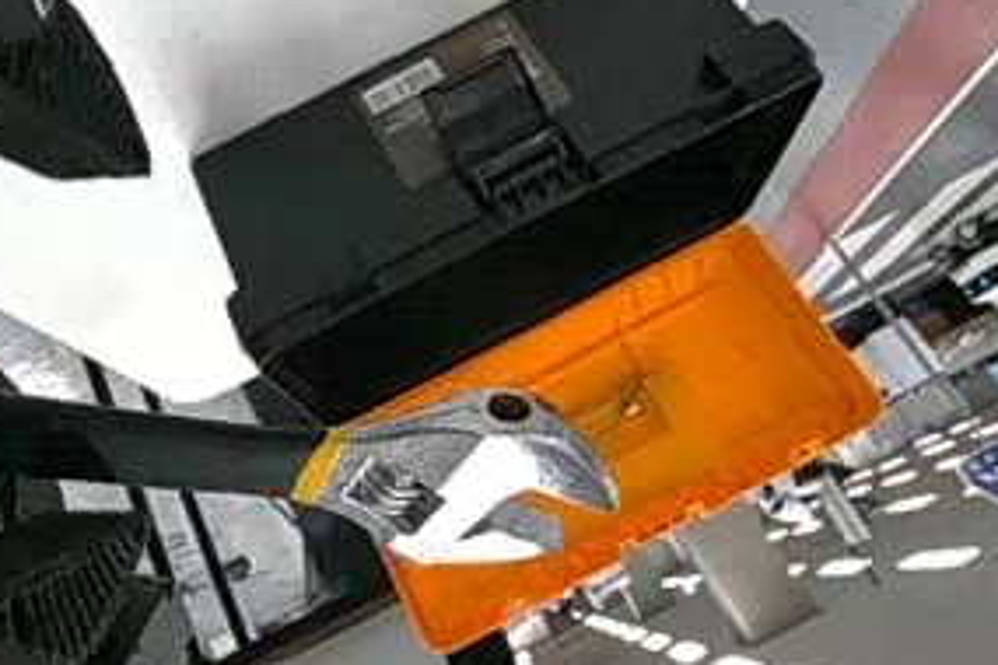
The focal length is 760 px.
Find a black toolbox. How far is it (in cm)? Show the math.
Pixel: (562, 141)
Endpoints: (231, 309), (788, 30)
Span in pixels = sqrt((788 - 231)**2 + (309 - 30)**2) = 623 px
True span ~ 34.0 cm
Distance = focal length * true span / span in pixels = 760 * 34.0 / 623 = 41.5 cm
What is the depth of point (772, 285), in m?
0.572
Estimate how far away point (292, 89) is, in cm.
44.9
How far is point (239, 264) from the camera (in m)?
0.421
